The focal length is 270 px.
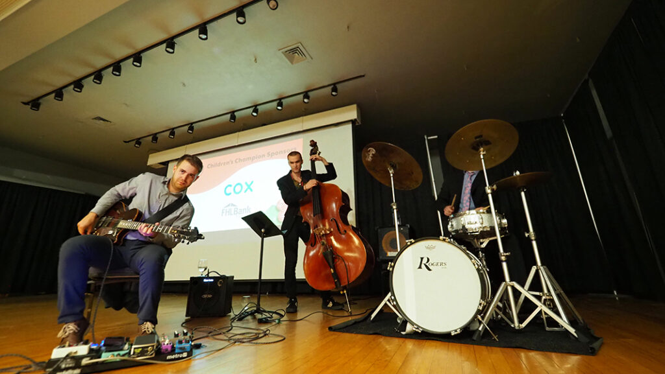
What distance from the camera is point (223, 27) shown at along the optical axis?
10.0 feet

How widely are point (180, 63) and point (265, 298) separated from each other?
3447 millimetres

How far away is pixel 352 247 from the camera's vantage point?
225cm

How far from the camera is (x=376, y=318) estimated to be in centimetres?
217

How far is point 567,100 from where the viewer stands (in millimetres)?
4211

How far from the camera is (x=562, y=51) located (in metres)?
3.32

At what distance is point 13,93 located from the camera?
408cm

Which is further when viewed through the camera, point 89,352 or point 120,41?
point 120,41

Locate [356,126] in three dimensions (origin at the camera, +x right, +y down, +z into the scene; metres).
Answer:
(0.39, -1.01, 4.55)

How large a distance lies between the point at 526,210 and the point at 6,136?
337 inches

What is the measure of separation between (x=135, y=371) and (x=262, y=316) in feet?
4.53

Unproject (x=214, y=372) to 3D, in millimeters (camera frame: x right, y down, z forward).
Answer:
(-479, 756, 1114)

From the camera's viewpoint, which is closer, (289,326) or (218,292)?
(289,326)

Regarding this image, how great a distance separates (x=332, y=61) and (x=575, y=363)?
11.6ft

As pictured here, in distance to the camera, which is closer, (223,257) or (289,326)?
(289,326)

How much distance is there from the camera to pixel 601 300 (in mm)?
3213

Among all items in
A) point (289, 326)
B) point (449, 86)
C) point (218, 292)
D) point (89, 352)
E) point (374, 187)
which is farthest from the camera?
point (374, 187)

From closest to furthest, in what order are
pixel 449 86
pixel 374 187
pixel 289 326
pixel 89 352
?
1. pixel 89 352
2. pixel 289 326
3. pixel 449 86
4. pixel 374 187

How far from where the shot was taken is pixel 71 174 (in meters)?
7.00

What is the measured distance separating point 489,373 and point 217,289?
7.74 ft

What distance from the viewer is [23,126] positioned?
16.5ft

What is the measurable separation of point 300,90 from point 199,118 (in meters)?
2.06

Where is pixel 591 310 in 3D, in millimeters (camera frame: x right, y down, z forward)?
(2386, 1138, 2525)
